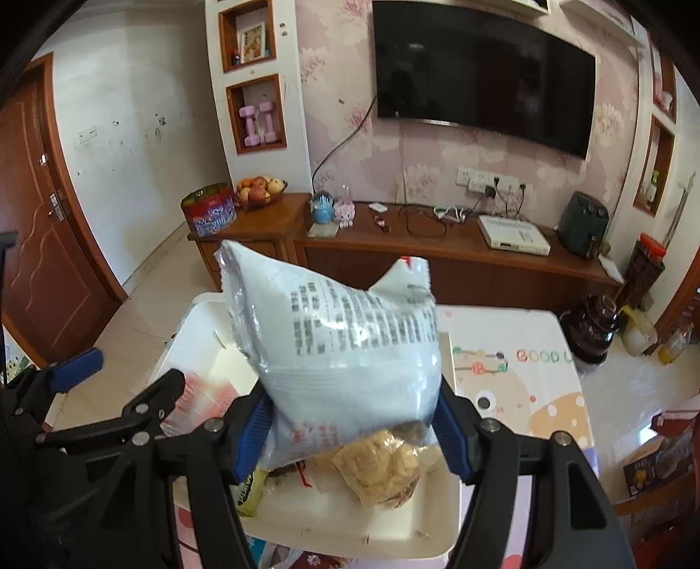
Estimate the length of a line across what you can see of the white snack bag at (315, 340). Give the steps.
Real size ≈ 7.0 cm
Endpoints: (246, 355), (436, 316)
Size in the image = √((436 - 246)² + (355 - 316)²) = 194 px
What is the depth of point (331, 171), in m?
1.230
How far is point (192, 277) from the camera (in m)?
1.548
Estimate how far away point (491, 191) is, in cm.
108.1
